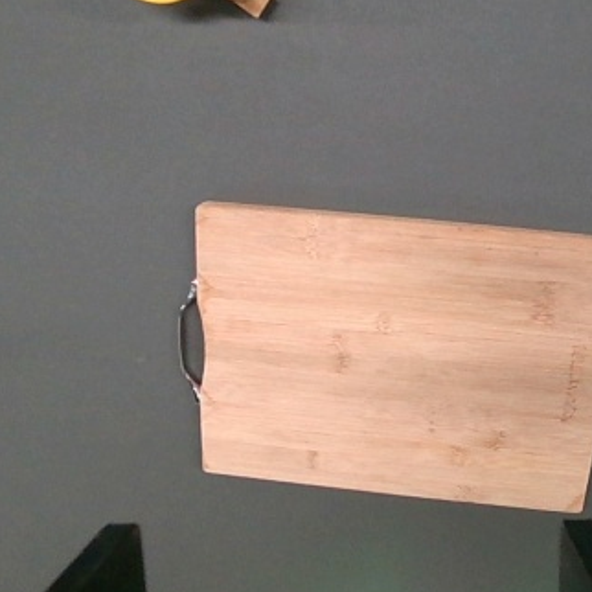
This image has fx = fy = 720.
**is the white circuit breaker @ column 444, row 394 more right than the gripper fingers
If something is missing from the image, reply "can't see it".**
can't see it

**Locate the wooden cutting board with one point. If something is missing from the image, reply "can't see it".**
column 410, row 355

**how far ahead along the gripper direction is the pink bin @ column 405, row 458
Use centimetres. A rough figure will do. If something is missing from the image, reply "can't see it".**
can't see it

